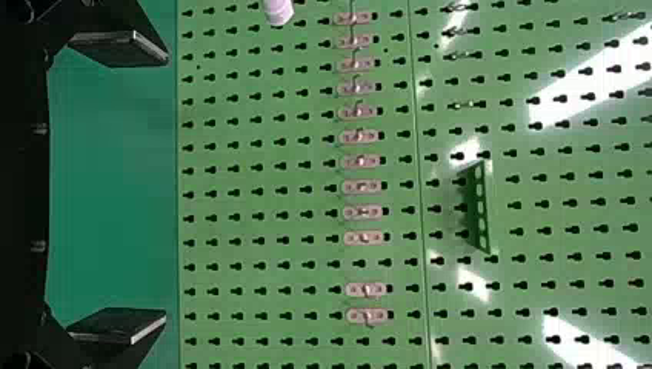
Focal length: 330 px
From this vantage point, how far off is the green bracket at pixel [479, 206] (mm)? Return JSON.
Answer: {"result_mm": 600}
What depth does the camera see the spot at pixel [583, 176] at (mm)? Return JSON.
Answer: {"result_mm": 618}
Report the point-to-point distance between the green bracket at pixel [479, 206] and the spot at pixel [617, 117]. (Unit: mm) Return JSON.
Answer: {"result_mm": 319}
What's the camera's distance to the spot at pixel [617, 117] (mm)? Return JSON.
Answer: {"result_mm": 618}
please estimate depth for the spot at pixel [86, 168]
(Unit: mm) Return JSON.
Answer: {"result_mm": 476}
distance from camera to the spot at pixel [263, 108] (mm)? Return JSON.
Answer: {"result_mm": 693}
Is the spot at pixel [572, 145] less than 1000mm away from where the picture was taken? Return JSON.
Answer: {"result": true}
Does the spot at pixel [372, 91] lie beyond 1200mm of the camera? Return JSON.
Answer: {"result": false}
